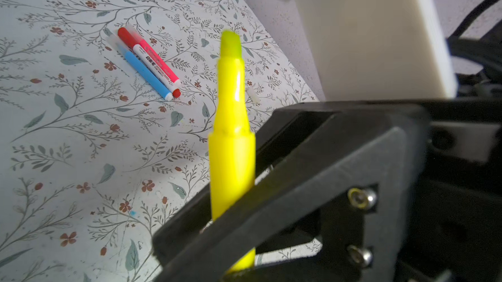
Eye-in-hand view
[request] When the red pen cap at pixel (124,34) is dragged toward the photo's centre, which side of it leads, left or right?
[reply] right
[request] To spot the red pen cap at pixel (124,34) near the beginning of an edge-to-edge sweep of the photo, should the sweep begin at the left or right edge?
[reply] left
